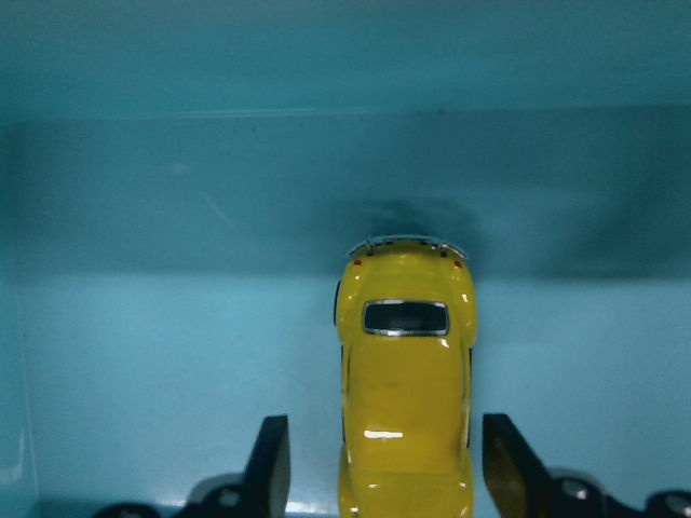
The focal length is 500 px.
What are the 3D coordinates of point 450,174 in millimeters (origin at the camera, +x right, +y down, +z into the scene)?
(37, -30, 180)

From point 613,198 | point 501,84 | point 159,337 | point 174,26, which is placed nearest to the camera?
point 174,26

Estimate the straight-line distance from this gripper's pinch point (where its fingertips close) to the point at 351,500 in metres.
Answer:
0.026

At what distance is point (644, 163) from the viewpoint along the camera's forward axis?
0.171 metres

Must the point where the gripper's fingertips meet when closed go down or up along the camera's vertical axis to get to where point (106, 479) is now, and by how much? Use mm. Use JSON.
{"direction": "down", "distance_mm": 36}

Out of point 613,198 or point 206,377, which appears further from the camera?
point 206,377

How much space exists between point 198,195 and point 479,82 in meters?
0.109

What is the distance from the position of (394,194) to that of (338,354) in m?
0.065

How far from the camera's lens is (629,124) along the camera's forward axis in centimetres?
17.0

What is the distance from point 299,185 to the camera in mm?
187

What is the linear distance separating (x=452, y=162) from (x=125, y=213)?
4.97 inches

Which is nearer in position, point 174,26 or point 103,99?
point 174,26

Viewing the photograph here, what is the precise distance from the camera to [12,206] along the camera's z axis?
20.1 cm

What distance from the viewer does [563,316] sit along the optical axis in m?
0.182

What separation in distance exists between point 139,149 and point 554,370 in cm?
17.7

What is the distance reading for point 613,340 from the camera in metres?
0.180

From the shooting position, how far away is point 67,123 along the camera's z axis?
0.638 ft

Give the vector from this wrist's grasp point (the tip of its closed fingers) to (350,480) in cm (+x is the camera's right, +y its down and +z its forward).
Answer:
(-1.1, 1.5, 0.5)

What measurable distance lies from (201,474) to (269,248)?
3.56 inches

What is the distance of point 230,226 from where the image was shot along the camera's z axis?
192 mm

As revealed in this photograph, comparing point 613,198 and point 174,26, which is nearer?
point 174,26

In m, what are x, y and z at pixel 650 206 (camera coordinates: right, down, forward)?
(0.105, -0.018, 0.173)

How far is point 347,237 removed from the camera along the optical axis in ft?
0.615

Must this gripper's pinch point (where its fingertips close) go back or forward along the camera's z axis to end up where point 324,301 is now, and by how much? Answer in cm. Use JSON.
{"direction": "forward", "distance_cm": 3.2}

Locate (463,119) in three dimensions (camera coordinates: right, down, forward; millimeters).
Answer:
(41, -49, 177)

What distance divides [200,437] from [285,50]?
0.510ft

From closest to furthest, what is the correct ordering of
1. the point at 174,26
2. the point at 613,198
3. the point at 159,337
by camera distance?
the point at 174,26 → the point at 613,198 → the point at 159,337
